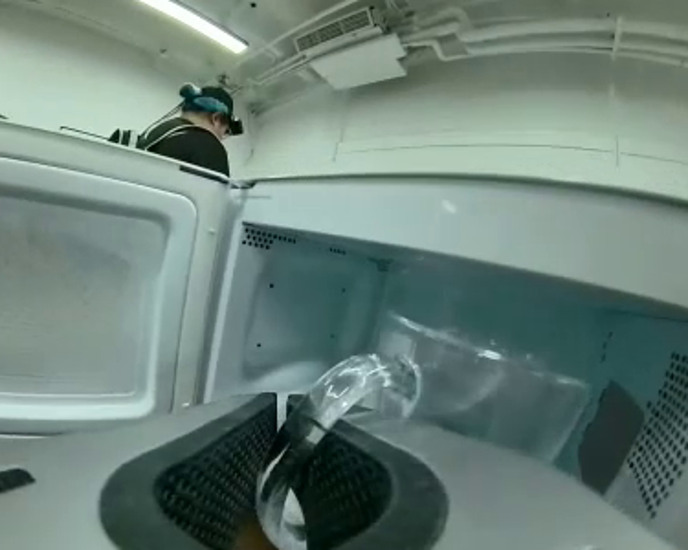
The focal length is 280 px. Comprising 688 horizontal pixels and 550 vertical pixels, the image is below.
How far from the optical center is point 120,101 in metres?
2.313

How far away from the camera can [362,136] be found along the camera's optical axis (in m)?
2.865

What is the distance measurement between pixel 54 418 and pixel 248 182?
0.241m

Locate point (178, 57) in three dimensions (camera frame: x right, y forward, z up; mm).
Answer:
(-1926, 2479, 2736)

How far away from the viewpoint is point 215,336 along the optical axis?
21.5 centimetres

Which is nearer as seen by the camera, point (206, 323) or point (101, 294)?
point (101, 294)

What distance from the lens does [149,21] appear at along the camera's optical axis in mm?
1928

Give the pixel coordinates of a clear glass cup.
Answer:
[476, 380]

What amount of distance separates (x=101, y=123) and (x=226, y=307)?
3824mm

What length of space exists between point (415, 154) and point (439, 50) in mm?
939

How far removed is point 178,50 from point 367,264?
13.054ft

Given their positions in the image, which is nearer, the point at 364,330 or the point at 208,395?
the point at 208,395

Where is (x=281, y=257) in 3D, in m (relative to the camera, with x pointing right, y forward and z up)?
(-0.058, 0.255, 0.016)

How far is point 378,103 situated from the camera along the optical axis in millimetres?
2769

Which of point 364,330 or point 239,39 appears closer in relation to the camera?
point 364,330

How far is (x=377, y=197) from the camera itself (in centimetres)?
13.0

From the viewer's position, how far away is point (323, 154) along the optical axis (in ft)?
10.330

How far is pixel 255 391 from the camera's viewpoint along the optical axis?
0.874 feet
